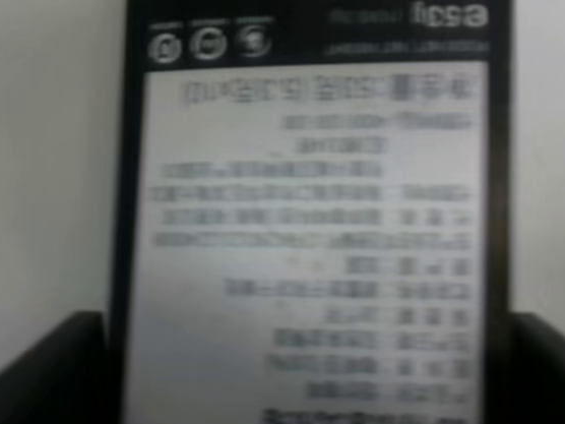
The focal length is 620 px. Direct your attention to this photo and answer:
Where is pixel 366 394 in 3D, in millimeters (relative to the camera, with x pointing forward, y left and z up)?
(95, -13, -28)

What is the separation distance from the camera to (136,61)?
4.22 inches

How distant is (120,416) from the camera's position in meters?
0.100

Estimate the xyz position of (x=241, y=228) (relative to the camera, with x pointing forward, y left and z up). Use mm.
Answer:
(100, 7, -3)

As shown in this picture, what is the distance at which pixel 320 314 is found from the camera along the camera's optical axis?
0.097 meters

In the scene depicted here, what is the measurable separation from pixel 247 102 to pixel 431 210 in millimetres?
35

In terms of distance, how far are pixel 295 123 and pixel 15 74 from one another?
81mm

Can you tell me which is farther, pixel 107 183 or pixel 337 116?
pixel 107 183

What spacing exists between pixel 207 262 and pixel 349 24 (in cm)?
4.5

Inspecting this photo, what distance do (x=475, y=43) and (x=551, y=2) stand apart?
52 millimetres

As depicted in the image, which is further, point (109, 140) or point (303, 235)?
point (109, 140)

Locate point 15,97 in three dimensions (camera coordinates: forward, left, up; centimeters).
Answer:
(14.5, 6.2, 2.7)

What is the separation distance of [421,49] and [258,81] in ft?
0.088

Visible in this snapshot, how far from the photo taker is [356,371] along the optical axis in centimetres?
9.5

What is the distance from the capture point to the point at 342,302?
9.7cm

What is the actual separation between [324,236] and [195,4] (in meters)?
0.045

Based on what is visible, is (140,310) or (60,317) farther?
(60,317)

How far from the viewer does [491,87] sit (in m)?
0.098

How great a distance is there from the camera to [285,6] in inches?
4.03

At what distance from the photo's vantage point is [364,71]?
100mm

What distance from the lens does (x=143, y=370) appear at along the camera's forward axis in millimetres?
100
